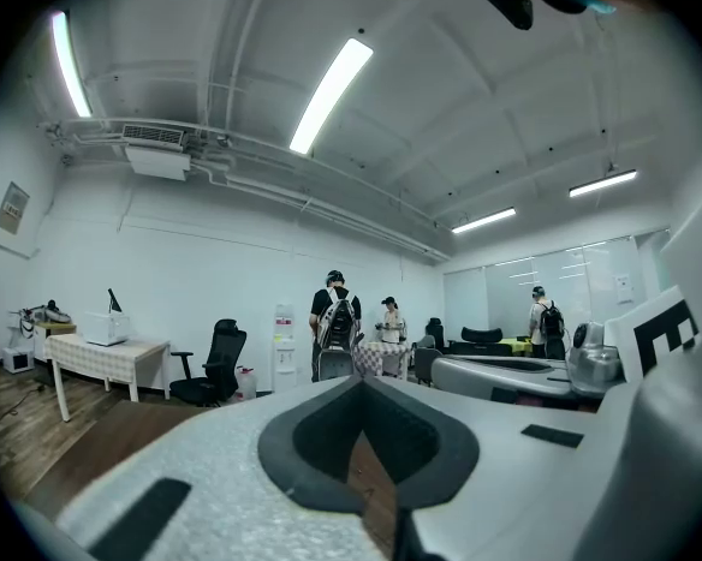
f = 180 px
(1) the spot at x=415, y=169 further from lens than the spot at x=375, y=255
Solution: no
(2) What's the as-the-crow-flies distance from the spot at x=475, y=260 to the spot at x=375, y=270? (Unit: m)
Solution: 2.46
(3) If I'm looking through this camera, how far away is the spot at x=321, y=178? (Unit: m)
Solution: 2.84
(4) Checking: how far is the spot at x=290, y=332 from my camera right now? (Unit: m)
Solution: 2.33
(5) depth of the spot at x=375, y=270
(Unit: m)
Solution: 3.57
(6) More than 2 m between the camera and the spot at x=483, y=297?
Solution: yes
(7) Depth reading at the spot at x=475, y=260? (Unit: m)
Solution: 3.74
